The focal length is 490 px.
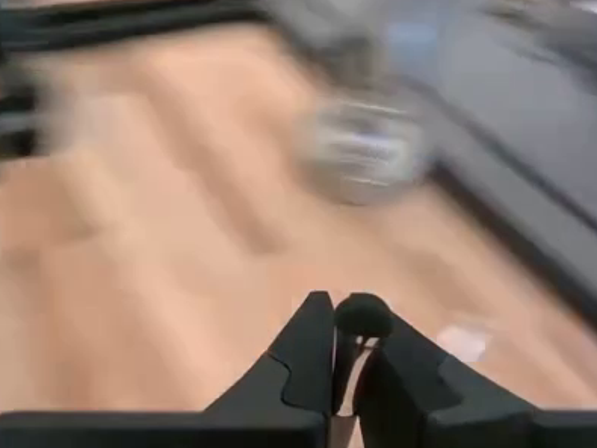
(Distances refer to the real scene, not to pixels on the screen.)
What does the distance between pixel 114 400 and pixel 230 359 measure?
3.15 inches

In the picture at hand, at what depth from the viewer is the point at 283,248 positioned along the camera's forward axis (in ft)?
1.38

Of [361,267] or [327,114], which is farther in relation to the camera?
[327,114]

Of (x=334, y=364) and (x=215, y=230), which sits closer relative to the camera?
(x=334, y=364)

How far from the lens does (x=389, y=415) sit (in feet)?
0.23

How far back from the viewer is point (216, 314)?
14.50 inches

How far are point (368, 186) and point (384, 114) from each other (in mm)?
67

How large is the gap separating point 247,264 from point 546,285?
10.53 inches

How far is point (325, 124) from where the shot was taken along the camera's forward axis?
1.617 ft

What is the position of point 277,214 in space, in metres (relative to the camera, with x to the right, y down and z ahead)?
(-0.020, -0.009, 0.446)

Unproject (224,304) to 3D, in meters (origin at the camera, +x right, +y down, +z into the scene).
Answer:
(-0.057, 0.062, 0.374)

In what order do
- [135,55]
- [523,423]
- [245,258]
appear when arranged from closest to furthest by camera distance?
[523,423]
[245,258]
[135,55]

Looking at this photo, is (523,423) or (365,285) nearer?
(523,423)

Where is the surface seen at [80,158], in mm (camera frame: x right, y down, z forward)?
(-202, -61, 452)

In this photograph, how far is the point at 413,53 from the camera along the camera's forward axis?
39.8 cm

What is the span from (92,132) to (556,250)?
0.45 metres

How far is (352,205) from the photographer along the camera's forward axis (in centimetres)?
46.9

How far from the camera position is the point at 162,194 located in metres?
0.44

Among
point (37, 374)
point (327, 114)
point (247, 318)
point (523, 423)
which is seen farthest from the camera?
point (327, 114)

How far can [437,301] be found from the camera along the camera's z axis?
1.342 ft

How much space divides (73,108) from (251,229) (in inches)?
9.26

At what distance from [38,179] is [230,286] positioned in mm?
200

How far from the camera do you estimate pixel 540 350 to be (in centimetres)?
39.4
